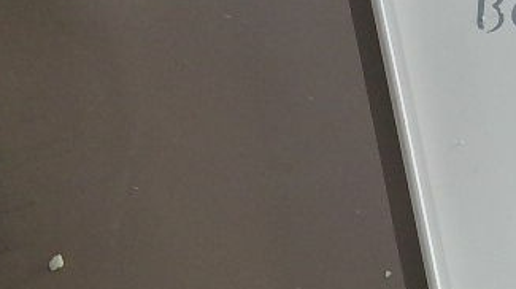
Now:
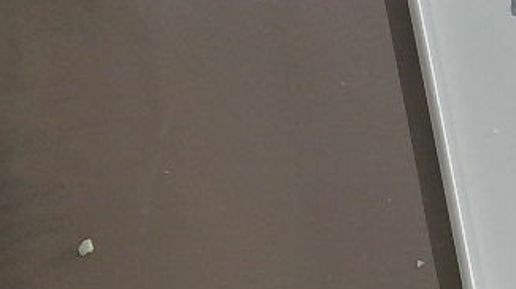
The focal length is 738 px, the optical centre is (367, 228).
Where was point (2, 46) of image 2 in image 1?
out of view
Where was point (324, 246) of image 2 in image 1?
[293, 258]
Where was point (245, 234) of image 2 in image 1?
[214, 247]
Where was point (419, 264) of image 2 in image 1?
[388, 274]
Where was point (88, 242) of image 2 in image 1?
[58, 257]
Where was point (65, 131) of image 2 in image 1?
[36, 149]
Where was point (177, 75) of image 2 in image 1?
[146, 92]
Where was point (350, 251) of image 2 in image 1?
[319, 263]
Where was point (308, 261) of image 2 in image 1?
[278, 273]
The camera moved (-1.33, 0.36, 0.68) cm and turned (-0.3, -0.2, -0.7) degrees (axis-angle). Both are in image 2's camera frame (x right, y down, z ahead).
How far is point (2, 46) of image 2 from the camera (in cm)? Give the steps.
Same point in image 1: out of view, so can't triangulate
Depth by eye ~ 29.9 cm
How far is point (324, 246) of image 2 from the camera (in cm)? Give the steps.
Same point in image 1: (293, 258)
Lens distortion: small
Corrected for the turn = (293, 258) rotated by (0.3, 0.2, 0.7) degrees = (295, 253)
Shift in x = 295 - 324 = -29 px
Pixels from centre = 295 - 367 = -72 px
Depth = (focal length * move right - pixels from centre * move ahead) / shift = (738 * (-1.33) - (-72) * 0.68) / (-29) = (-981.54 - (-48.96)) / (-29) = -932.58 / (-29) = 32.2 cm
